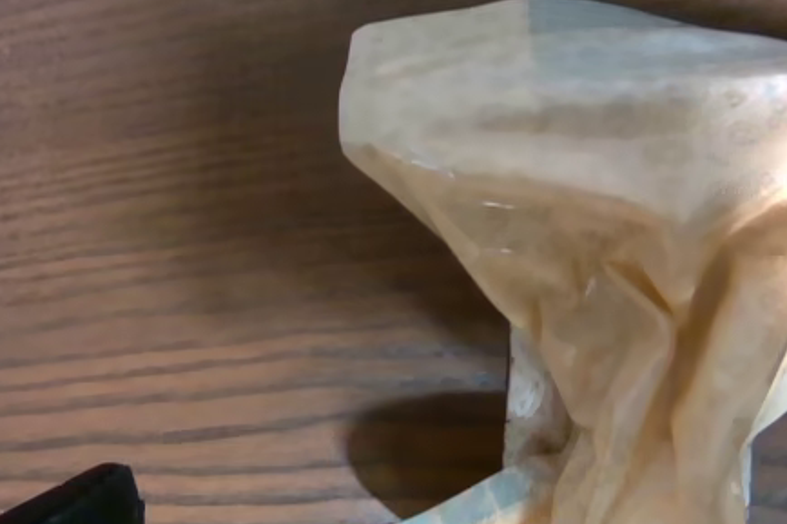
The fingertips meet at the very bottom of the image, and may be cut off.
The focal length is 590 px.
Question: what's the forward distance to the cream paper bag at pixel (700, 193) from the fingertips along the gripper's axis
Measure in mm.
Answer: Approximately 42 mm

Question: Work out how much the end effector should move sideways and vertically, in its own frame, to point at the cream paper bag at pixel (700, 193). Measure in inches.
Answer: Right by 2.2 in, up by 1.5 in

